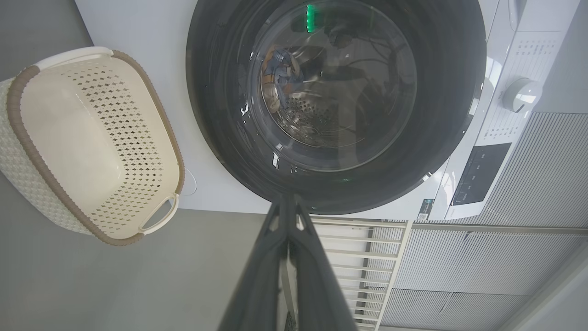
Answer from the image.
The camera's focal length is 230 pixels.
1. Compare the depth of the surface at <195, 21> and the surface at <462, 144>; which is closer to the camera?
The surface at <195, 21>.
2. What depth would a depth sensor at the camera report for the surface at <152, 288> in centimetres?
53.5 cm.
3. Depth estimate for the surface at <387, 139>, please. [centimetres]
39.6 cm.
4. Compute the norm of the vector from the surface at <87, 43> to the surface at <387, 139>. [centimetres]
56.7 cm.
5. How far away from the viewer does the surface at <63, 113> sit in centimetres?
36.5 cm.
